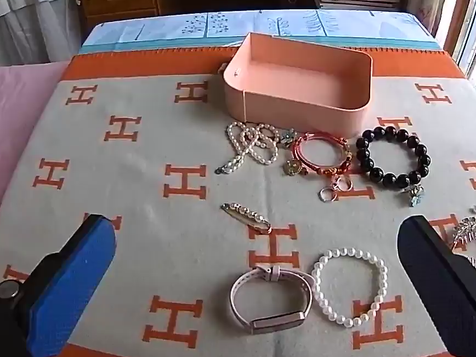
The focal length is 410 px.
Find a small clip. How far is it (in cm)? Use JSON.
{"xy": [245, 217], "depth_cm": 34.6}
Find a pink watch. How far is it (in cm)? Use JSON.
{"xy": [270, 298], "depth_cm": 29.1}
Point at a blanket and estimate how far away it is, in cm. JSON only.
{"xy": [144, 190], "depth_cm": 37.1}
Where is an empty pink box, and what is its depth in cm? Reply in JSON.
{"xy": [298, 86], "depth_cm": 47.3}
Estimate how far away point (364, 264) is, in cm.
31.1
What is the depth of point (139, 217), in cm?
34.8
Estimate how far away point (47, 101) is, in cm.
51.9
